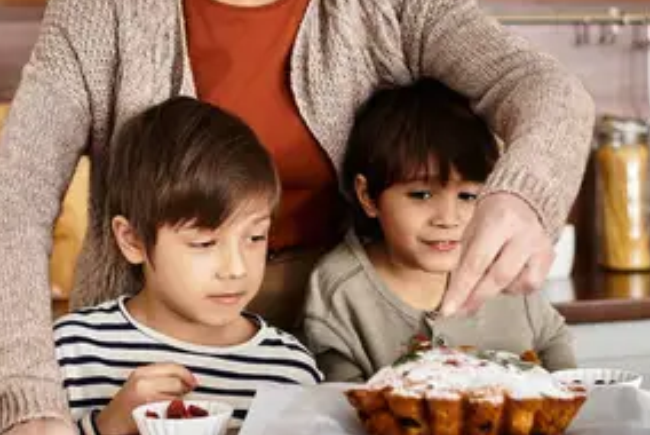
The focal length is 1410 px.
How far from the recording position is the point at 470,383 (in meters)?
0.96

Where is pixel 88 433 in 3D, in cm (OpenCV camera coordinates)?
(-23, 21, 134)

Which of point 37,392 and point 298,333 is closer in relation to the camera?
point 37,392

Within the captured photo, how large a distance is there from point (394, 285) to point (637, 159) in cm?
112

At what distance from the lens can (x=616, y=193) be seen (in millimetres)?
2660

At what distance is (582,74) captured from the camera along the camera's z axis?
2822mm

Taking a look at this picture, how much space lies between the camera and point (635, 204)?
2.65m

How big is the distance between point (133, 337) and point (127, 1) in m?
0.35

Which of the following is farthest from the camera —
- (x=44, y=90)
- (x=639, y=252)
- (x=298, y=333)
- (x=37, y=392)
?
(x=639, y=252)

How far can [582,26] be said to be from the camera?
111 inches

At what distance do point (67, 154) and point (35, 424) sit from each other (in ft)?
1.33

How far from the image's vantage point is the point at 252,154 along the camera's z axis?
143cm

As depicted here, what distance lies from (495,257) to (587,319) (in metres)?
1.27

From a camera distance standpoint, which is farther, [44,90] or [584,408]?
[44,90]

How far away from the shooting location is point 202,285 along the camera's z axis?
1.44 metres

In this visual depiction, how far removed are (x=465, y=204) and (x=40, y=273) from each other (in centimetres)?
61

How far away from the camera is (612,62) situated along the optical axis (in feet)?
9.32

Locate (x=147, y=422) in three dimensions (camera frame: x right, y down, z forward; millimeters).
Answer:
(-129, 148, 1021)

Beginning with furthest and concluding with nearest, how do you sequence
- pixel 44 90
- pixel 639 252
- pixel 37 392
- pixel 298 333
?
pixel 639 252, pixel 298 333, pixel 44 90, pixel 37 392

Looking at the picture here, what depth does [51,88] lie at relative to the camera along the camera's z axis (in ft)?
4.56

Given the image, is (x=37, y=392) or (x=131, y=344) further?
(x=131, y=344)

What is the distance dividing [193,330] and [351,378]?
0.68 ft

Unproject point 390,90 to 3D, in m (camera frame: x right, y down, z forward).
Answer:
(0.07, -0.14, 1.54)
